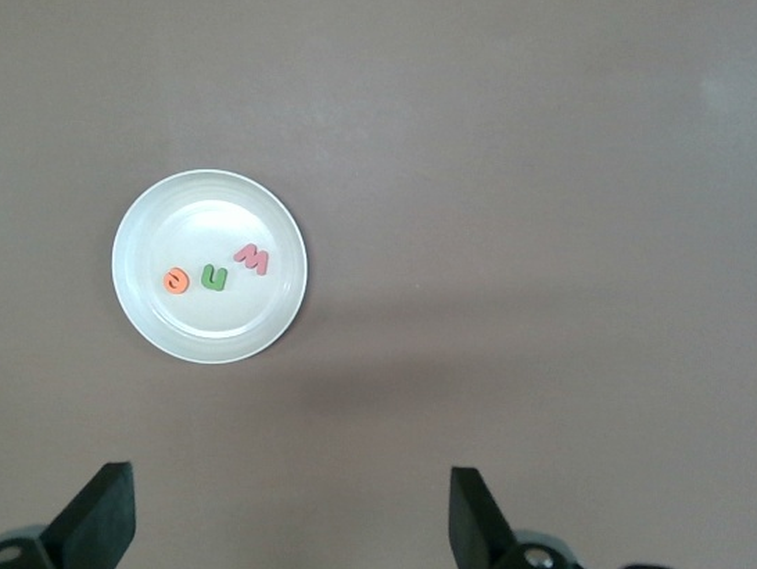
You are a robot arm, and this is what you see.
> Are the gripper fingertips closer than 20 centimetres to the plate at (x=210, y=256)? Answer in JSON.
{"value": false}
